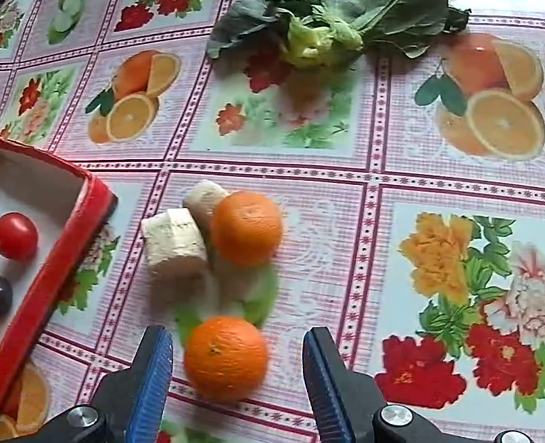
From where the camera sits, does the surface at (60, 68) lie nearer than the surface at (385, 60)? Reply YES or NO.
NO.

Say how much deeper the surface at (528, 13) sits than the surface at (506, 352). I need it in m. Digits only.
0.061

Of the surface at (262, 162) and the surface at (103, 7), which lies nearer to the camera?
surface at (262, 162)

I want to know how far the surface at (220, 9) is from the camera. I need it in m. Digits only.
0.298

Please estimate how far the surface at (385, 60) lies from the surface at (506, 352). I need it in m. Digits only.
0.180

